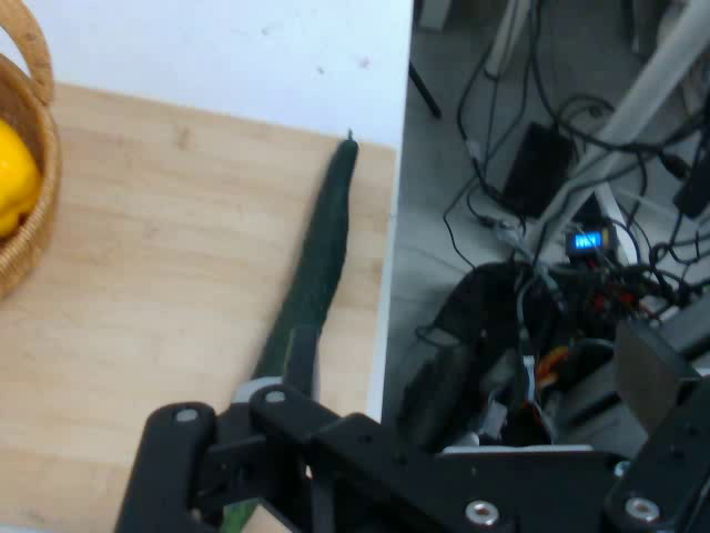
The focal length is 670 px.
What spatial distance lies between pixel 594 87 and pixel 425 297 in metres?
0.875

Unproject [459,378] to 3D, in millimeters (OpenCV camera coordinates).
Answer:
(180, 195, 1161)

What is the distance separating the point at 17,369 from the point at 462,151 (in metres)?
1.363

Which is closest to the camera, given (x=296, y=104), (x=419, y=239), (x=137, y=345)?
(x=137, y=345)

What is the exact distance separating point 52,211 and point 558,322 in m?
0.847

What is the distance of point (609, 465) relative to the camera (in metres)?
0.115

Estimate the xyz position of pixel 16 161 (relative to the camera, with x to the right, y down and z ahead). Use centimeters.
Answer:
(-24.0, -7.4, 47.8)

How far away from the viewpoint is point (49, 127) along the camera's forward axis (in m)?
0.499

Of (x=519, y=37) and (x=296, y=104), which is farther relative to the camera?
(x=519, y=37)

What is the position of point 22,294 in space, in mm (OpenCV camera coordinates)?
(-249, 22, 508)

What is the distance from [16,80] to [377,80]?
1.062 ft

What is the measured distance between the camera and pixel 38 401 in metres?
0.475

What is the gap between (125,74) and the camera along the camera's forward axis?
624 mm

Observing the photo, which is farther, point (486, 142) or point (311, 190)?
point (486, 142)

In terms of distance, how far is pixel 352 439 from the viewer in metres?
0.116

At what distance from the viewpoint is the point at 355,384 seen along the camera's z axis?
51.7 centimetres

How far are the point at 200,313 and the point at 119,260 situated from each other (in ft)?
0.257

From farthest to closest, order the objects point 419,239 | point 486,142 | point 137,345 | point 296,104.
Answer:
point 486,142, point 419,239, point 296,104, point 137,345

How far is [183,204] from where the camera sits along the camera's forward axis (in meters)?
0.565

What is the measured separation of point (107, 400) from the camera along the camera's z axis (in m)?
0.483

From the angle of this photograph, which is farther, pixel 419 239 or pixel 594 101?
pixel 594 101

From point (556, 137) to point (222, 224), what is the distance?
1345 millimetres

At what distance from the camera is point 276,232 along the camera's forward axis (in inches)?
22.32
